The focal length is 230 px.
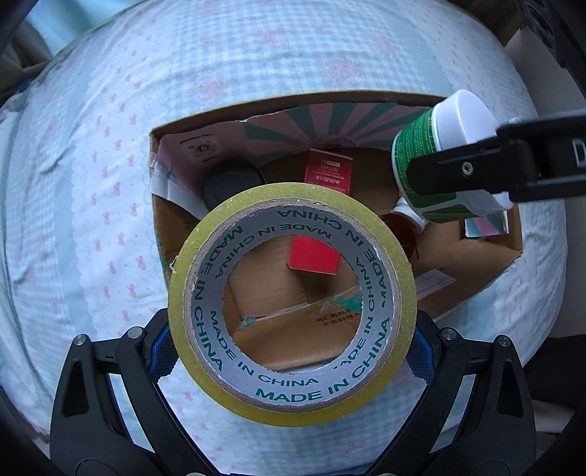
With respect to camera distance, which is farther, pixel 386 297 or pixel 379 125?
pixel 379 125

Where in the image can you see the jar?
(443, 147)

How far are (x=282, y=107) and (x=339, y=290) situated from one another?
17.7 cm

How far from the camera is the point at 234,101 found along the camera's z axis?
22.5 cm

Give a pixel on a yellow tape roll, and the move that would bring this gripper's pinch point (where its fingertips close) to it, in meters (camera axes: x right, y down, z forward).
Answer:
(205,264), offset (-0.033, -0.019, -0.050)

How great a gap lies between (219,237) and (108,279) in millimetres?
244

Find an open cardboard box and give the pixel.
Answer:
[491,278]

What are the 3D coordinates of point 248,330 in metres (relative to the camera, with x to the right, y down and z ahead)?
(-0.040, 0.094, 0.181)

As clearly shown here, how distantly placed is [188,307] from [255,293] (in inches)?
5.73

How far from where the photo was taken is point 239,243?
93 millimetres

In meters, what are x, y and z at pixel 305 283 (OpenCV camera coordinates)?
(0.012, 0.060, 0.220)

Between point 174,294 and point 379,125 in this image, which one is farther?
point 379,125

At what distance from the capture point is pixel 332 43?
0.238m

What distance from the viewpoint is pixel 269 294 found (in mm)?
216

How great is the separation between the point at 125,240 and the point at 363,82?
0.349 m

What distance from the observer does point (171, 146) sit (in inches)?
5.36

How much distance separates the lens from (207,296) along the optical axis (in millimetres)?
86

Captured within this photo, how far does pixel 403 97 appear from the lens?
14.1cm

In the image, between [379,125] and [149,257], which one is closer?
[379,125]

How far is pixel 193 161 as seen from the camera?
166 mm
